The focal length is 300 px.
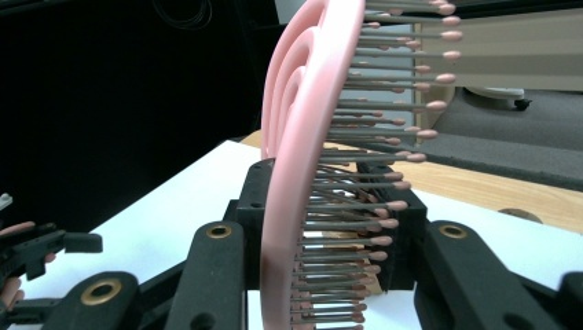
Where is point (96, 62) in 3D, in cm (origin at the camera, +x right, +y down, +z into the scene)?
(-72.6, -38.2, 111.0)

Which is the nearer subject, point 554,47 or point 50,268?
point 50,268

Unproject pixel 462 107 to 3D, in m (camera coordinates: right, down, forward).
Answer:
(1.026, -0.339, 1.776)

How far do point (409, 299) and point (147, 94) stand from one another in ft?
4.406

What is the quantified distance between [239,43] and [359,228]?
1.571 m

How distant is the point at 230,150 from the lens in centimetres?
64.6

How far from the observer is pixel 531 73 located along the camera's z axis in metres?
1.133

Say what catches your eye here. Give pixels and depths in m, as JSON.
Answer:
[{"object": "brush", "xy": [303, 172], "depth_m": 0.062}]

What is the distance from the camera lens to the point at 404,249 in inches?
3.19

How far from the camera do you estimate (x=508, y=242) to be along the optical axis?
0.322 meters

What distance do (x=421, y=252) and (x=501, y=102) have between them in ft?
6.778

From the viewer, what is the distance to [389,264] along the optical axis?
0.081 m

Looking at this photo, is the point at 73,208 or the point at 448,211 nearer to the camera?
the point at 448,211

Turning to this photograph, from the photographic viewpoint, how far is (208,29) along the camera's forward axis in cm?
145.9

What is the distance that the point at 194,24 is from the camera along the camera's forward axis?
140.5 cm

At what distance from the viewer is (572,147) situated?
1.308 meters

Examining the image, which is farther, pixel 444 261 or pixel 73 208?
pixel 73 208

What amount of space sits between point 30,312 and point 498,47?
58.09 inches
